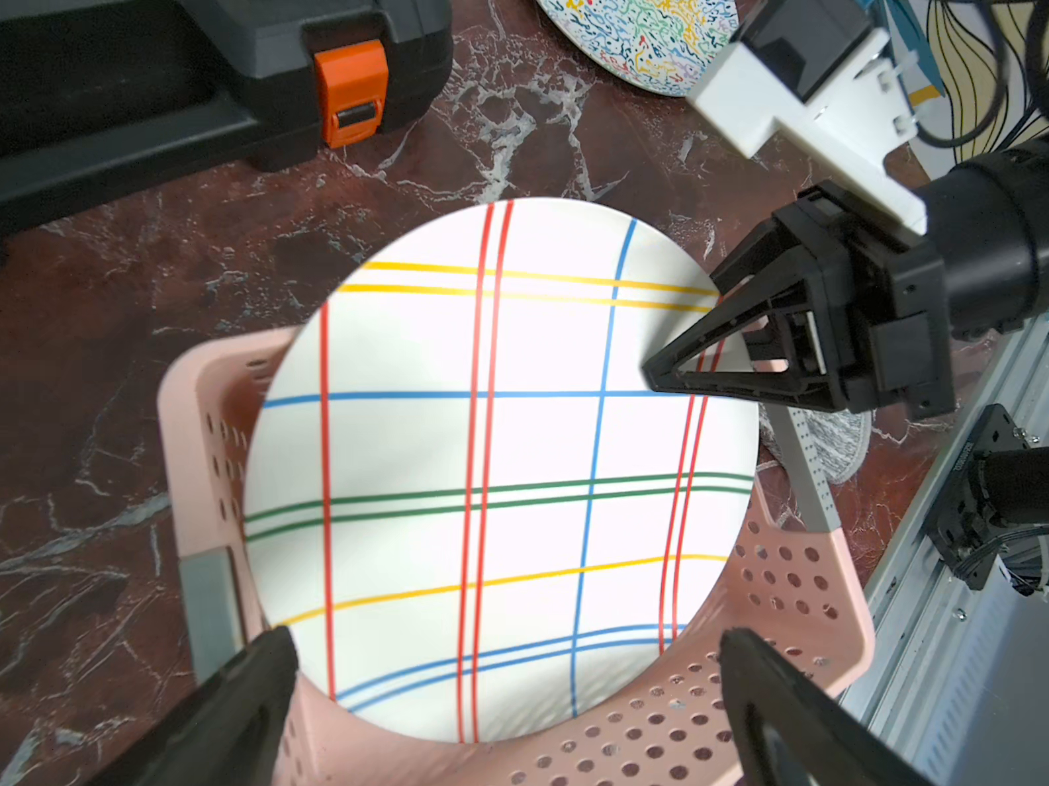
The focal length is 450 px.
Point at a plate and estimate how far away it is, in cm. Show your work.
Position in the image: (463, 415)
Endpoints: (413, 231), (580, 711)
Span in the image = sqrt((580 - 413)**2 + (711 - 231)**2) = 508 px
True span ~ 24.2 cm
Distance = focal length * true span / span in the image = 450 * 24.2 / 508 = 21.4 cm
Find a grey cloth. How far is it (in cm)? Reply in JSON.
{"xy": [843, 431], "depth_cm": 33.9}
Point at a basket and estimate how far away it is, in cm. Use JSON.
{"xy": [648, 742], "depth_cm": 21.1}
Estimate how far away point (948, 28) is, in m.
0.514
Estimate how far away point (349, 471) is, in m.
0.183
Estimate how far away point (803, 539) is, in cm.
24.5
